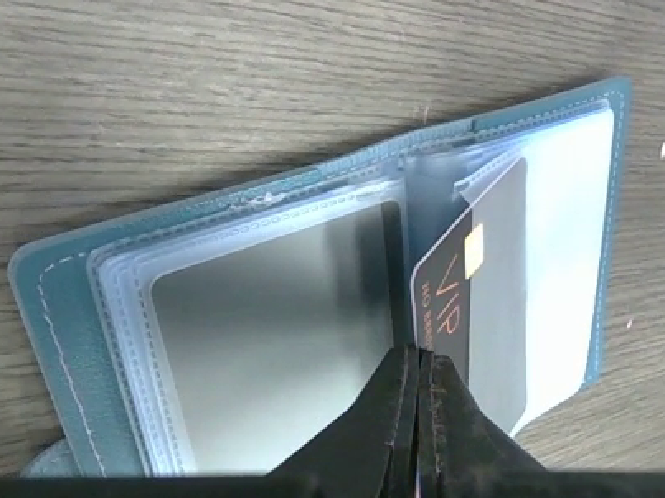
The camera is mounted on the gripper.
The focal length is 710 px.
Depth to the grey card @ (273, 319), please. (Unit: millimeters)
151 millimeters
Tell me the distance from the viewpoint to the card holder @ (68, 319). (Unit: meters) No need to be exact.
0.13 meters
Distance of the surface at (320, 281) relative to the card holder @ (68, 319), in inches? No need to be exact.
2 inches
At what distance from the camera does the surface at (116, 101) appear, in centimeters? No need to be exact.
13 centimeters
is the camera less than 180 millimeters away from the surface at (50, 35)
yes
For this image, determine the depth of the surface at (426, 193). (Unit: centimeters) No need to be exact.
16 centimeters
